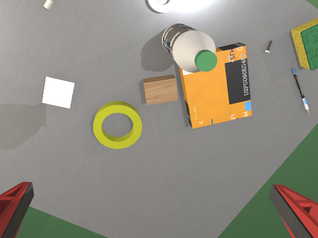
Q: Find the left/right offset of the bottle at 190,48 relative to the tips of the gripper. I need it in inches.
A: right: 3.3 in
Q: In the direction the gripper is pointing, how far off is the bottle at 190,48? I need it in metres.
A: approximately 0.332 m
